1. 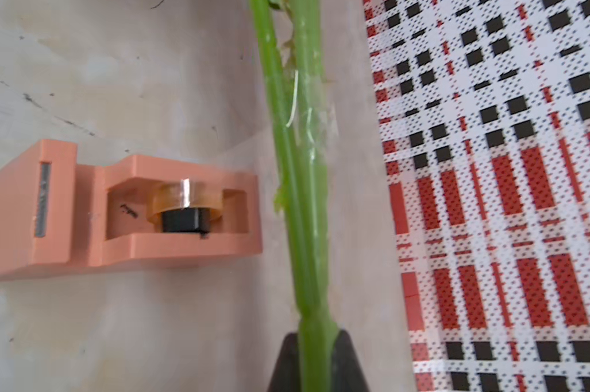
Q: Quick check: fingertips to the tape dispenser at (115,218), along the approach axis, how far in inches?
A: 3.6
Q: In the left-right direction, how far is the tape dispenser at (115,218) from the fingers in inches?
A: left by 3.9
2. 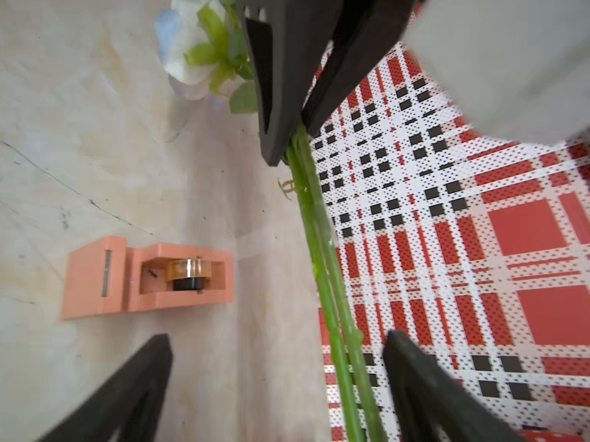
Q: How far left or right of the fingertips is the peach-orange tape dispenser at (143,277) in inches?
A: left by 4.2
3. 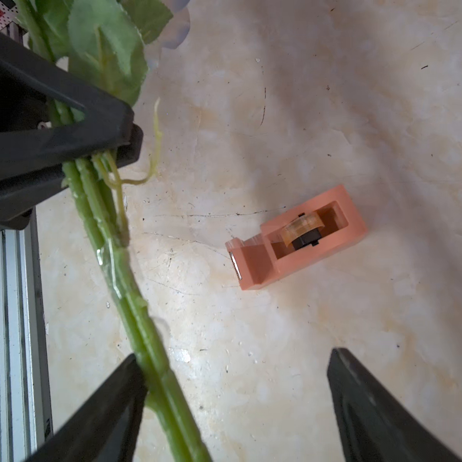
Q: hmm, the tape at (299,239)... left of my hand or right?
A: right
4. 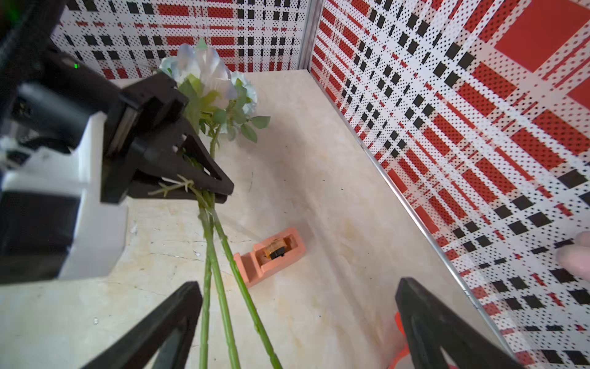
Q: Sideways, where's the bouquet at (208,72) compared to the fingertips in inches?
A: left by 4.1
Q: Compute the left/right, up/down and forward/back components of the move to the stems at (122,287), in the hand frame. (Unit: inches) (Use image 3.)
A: left by 1.6, up by 1.2 and forward by 0.3
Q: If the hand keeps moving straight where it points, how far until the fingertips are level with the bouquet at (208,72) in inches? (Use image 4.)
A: 7.8
